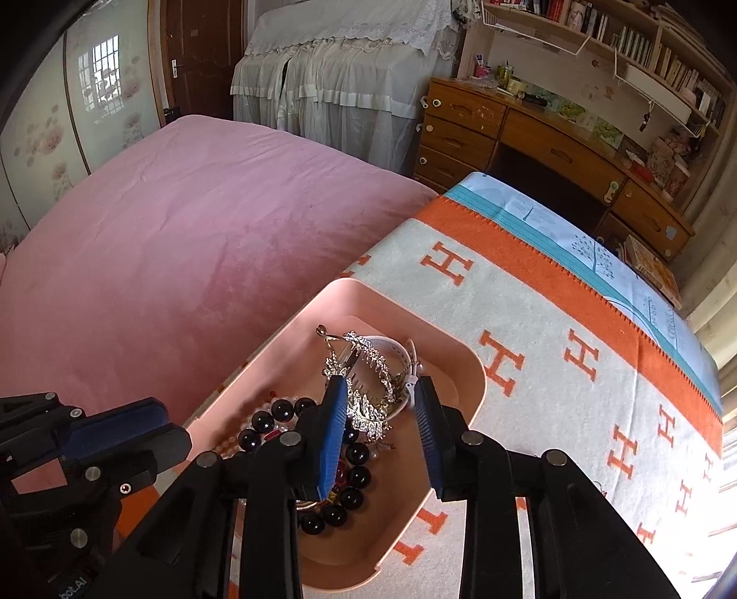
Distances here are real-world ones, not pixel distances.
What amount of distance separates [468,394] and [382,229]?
14.95 inches

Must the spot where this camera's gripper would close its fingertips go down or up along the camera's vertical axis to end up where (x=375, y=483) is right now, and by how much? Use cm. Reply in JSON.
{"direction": "down", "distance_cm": 6.4}

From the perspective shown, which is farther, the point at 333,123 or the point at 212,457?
the point at 333,123

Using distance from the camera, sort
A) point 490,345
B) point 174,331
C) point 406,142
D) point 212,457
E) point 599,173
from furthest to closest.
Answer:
point 406,142 > point 599,173 > point 174,331 > point 490,345 > point 212,457

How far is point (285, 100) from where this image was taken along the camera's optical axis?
117.8cm

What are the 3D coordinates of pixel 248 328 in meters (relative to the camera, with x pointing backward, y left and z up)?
(-0.353, 0.180, -0.016)

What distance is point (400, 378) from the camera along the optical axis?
18.1cm

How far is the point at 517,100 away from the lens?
2.680 feet

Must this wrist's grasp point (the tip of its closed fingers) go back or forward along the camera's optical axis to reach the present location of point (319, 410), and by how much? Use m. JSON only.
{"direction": "back", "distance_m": 0.033}

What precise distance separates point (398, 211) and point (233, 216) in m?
0.330

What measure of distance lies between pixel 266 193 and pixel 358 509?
593 mm

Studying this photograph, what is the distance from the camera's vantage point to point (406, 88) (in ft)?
2.931

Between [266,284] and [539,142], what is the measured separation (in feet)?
3.269

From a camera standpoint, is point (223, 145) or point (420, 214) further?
point (223, 145)

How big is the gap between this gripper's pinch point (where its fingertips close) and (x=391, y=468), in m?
0.062

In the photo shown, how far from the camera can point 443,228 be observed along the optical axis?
29.4 cm

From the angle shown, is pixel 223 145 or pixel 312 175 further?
pixel 223 145

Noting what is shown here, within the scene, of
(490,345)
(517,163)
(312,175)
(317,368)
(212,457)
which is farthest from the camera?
(517,163)

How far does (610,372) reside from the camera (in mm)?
207

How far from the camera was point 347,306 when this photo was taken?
0.197m

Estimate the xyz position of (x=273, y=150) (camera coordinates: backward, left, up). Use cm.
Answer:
(-66.0, 30.8, 47.4)

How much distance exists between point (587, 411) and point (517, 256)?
0.586 ft

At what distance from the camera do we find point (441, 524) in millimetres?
138

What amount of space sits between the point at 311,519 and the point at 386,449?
0.065m

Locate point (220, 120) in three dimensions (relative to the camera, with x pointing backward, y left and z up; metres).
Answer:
(-0.878, 0.721, 0.879)

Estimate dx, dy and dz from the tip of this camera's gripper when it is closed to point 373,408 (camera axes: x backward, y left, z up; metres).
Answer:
(-0.040, 0.006, -0.020)

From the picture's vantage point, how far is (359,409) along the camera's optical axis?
16.4 centimetres
